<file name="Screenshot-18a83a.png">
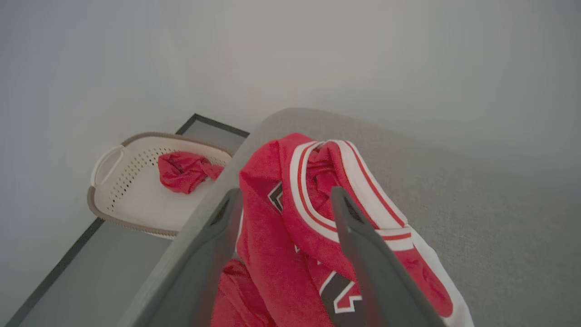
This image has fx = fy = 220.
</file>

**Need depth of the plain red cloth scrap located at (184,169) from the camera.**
approx. 22.8 inches

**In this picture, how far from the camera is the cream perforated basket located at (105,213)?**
approx. 18.7 inches

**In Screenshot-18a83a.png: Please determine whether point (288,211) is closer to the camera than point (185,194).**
yes

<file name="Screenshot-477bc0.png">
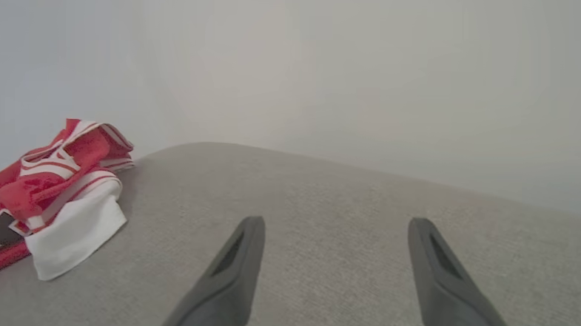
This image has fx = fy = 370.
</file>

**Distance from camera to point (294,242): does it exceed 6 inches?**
yes

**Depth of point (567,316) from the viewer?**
approx. 6.6 inches

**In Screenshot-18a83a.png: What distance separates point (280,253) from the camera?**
approx. 7.8 inches

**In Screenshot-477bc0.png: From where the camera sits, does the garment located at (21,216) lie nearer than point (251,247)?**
no

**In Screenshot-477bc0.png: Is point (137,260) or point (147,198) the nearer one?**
point (137,260)

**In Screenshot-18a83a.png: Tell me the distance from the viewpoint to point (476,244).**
approx. 10.3 inches

